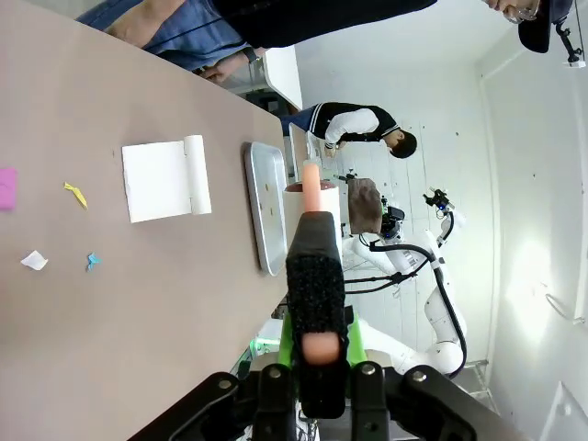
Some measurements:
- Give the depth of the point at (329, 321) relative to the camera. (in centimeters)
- I'd estimate 10 centimeters.
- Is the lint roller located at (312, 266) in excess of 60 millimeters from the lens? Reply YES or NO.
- YES
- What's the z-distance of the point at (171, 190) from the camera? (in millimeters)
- I'd estimate 427 millimeters.
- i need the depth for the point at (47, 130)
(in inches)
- The depth is 11 inches.
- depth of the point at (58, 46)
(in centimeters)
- About 27 centimeters from the camera.
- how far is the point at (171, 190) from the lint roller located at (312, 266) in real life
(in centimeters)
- roughly 37 centimeters
